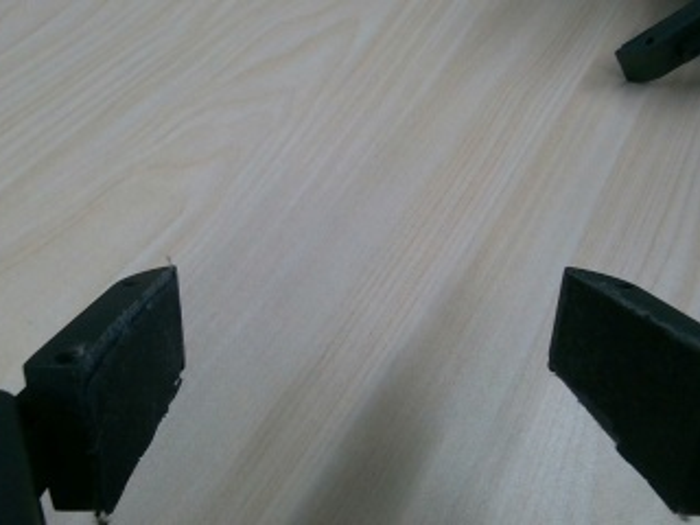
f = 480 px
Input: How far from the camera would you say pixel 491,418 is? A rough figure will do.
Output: It's about 14 cm away.
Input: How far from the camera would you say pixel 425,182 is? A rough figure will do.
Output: It's about 18 cm away.
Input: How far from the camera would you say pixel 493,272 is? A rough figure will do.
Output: It's about 16 cm away.
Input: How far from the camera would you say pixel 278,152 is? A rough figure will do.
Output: It's about 18 cm away.
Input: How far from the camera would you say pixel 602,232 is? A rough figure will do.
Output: It's about 18 cm away.
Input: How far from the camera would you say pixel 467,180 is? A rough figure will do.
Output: It's about 18 cm away.
